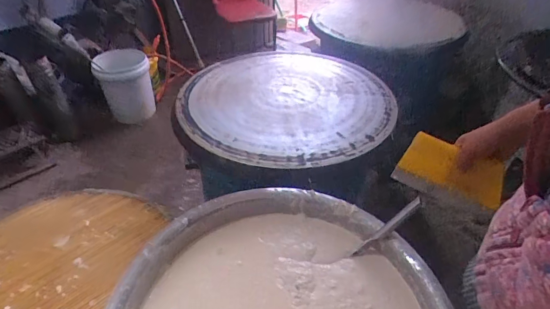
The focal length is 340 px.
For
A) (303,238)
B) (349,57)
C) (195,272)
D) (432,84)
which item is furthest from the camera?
(432,84)

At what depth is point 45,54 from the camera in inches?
76.39

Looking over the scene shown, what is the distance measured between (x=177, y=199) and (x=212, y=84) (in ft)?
2.643

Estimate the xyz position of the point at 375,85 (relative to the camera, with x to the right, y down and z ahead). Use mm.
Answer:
(309, -213, 1061)

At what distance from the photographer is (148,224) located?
895 millimetres

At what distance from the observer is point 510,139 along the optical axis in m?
0.554

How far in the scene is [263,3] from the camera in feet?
8.895

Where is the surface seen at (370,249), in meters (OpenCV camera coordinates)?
(0.194, 0.192, 0.699)

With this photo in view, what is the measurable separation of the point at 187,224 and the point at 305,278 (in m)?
0.258

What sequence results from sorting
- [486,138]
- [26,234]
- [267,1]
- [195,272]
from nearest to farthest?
[486,138] → [195,272] → [26,234] → [267,1]

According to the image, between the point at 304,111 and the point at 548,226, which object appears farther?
the point at 304,111

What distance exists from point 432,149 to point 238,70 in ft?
2.301

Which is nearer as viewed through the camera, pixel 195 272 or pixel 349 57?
pixel 195 272

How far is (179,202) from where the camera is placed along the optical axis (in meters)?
1.691

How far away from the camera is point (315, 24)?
57.51 inches

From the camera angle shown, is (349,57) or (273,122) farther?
(349,57)

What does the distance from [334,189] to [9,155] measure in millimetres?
1851

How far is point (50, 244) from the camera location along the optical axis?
85.0 cm

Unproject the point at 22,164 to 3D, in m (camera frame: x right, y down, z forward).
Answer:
(-1.368, 0.052, 1.864)

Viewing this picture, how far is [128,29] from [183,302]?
243.8 centimetres

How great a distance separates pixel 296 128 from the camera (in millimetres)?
883

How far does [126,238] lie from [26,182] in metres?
1.382

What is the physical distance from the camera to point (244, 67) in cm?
114.8
